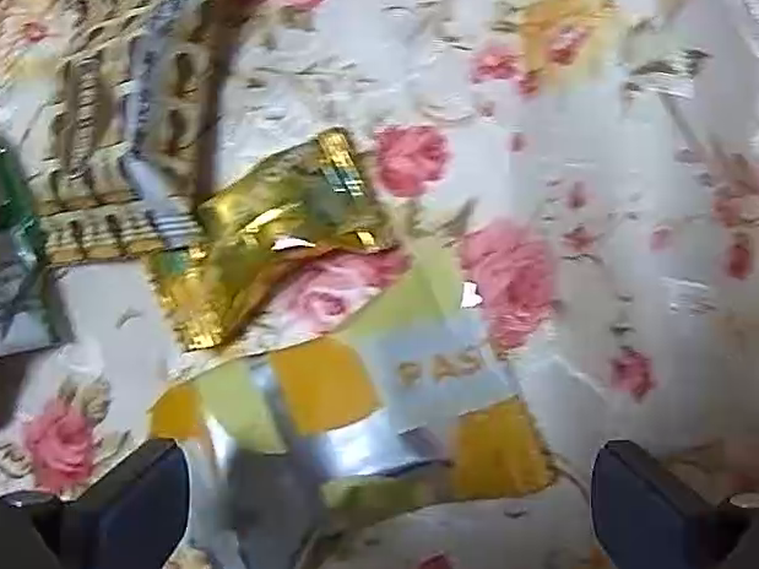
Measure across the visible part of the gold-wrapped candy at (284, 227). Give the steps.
Actual span ≈ 5.1 cm
Opposite edges: (160, 299), (366, 181)
Apparent span = √((366 - 160)² + (299 - 181)²) = 237 px
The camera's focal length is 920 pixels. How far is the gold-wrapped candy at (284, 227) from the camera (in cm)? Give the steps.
Distance from the camera = focal length · actual span / apparent span = 920 · 5.1 / 237 = 19.8 cm
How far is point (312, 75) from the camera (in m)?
0.20
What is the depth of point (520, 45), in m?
0.19
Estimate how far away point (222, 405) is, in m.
0.18
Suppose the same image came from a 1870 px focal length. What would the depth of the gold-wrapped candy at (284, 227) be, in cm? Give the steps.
Distance from the camera = focal length · actual span / apparent span = 1870 · 5.1 / 237 = 40.2 cm
